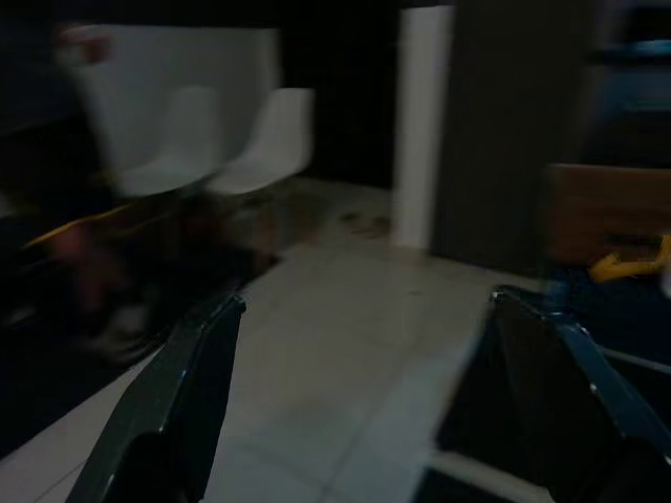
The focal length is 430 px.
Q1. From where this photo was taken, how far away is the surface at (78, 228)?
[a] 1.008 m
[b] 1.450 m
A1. [a]

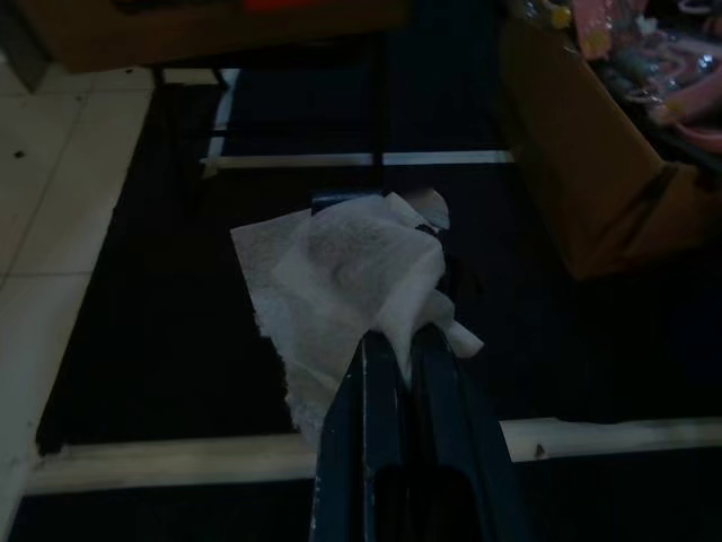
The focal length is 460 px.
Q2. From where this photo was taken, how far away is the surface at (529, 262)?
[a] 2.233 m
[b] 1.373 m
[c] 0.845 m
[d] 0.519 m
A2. [c]

